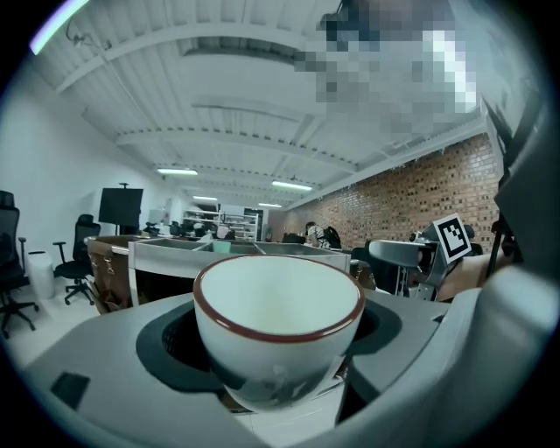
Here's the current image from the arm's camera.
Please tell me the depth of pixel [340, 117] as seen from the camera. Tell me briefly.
Depth: 141 centimetres.
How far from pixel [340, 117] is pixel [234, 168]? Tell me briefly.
About 327 centimetres.
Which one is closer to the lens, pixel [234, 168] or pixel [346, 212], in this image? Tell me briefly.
Should be pixel [346, 212].
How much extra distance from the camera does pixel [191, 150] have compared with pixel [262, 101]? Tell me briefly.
By about 149 centimetres.
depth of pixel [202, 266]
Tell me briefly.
33 centimetres from the camera.
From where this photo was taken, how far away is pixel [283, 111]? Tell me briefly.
Its depth is about 139 centimetres.
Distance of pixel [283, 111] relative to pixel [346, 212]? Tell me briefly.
Looks like 282 centimetres.
